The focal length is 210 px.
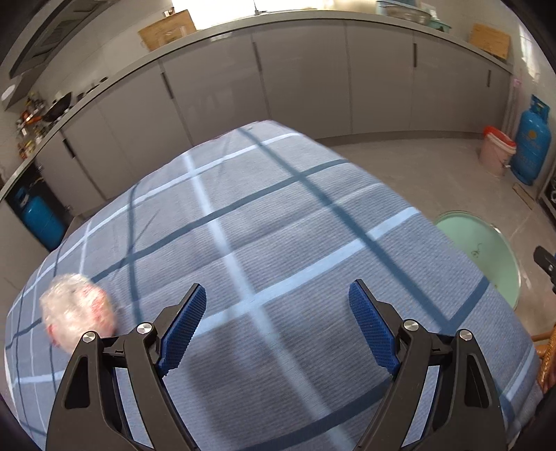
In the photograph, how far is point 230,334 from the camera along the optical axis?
0.138 meters

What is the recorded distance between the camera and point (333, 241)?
0.172 m

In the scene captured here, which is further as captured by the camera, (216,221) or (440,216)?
(440,216)

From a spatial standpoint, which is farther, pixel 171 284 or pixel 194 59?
pixel 194 59

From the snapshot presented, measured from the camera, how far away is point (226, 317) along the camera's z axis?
0.147m

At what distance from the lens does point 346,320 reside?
0.132 meters

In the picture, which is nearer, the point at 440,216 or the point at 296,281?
the point at 296,281

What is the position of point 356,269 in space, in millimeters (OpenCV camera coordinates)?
(62, 32, 154)

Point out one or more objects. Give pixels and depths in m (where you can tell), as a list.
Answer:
- wad (78,311)
- bin (487,250)
- cloth (278,226): 0.193 m

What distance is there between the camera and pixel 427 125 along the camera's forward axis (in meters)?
0.997

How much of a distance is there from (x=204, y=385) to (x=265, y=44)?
105.7 centimetres

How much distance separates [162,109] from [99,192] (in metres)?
0.789

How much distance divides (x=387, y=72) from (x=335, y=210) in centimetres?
109.2

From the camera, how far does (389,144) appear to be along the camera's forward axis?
1076 millimetres

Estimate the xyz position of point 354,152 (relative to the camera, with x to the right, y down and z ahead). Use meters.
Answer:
(0.433, -0.414, 1.073)

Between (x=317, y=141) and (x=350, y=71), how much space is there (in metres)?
0.431

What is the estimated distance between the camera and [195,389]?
113 millimetres

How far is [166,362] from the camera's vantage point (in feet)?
0.198
